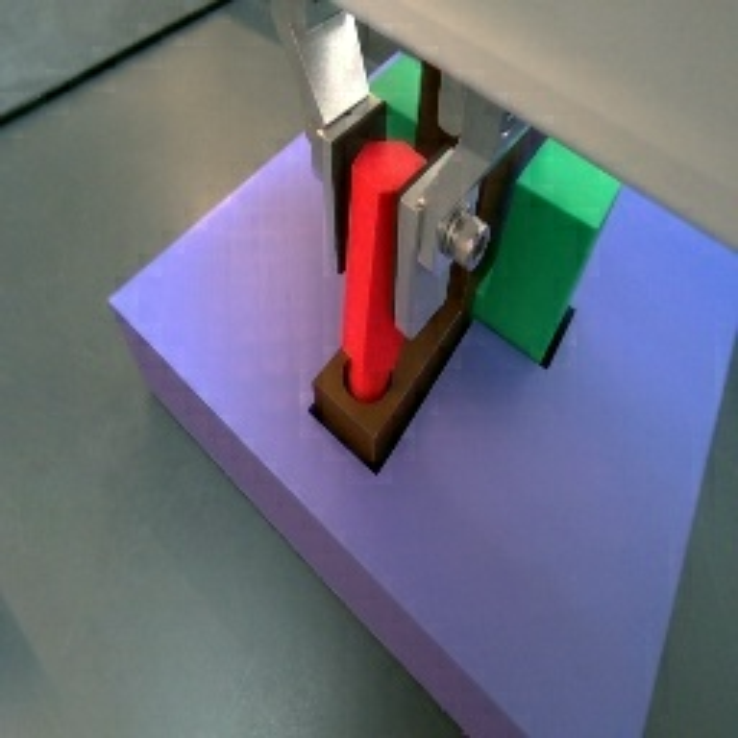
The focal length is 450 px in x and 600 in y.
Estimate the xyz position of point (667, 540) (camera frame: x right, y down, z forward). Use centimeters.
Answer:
(10.8, 4.6, 15.7)

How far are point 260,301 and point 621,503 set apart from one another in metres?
0.157

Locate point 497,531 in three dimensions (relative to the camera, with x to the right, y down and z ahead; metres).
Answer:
(0.048, 0.043, 0.157)

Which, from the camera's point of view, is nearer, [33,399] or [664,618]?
[664,618]

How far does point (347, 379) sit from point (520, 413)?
2.75 inches

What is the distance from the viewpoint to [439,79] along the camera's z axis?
14.4 cm

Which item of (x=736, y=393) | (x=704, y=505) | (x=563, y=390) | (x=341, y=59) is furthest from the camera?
(x=736, y=393)

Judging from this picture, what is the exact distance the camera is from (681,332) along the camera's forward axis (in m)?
0.202

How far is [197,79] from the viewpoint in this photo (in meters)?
0.382

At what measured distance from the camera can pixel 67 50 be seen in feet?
1.193

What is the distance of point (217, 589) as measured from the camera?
0.642ft

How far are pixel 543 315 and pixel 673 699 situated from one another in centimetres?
13.1

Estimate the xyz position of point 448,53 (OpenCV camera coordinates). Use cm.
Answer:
(1.5, -4.0, 7.6)

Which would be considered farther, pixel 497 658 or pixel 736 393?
pixel 736 393

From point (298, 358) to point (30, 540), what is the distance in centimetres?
13.9

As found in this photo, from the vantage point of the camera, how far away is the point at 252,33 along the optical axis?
0.423m

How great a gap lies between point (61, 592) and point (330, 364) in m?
0.140

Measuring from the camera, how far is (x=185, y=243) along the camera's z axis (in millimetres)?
215

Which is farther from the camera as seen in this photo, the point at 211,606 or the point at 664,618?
the point at 211,606

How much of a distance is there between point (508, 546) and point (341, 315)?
0.320ft

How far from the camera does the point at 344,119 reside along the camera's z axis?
0.129 metres

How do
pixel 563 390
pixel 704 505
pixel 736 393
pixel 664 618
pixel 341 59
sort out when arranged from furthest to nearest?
pixel 736 393
pixel 704 505
pixel 563 390
pixel 664 618
pixel 341 59

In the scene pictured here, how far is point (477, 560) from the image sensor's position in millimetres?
152
